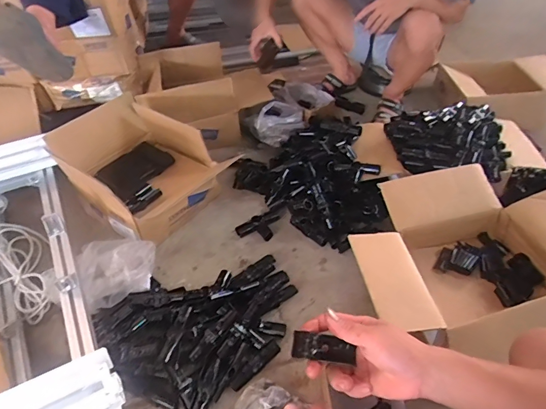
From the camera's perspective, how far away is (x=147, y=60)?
4.855ft

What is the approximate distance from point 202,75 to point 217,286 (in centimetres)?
93.1

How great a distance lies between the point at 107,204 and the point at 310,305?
1.904 ft

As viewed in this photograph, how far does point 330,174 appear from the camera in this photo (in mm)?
1185

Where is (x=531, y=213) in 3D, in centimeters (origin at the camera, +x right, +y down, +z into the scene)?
(66.4, 2.4, 100.0)

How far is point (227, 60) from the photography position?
2072mm

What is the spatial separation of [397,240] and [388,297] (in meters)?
0.15

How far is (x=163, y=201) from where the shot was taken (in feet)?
3.70

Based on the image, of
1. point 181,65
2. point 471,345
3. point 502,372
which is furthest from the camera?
point 181,65

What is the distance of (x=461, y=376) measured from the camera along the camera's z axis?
43.4 cm

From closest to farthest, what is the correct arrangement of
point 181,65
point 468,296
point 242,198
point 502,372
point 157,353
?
1. point 502,372
2. point 157,353
3. point 468,296
4. point 242,198
5. point 181,65

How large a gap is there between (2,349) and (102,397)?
1.174ft

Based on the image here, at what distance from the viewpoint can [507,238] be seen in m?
1.04

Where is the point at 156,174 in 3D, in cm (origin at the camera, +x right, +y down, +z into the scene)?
(-35.5, -9.3, 125.9)

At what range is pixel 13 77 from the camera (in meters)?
1.33

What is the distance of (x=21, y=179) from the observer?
45.84 inches

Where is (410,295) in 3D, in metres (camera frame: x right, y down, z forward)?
(0.294, 0.196, 0.847)

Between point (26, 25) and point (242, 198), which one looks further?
point (242, 198)

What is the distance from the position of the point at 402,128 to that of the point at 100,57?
3.192 feet

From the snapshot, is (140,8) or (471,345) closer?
(471,345)

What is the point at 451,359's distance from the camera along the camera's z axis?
0.44 m

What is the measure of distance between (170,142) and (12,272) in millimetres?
547

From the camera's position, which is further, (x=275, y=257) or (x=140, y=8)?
(x=140, y=8)
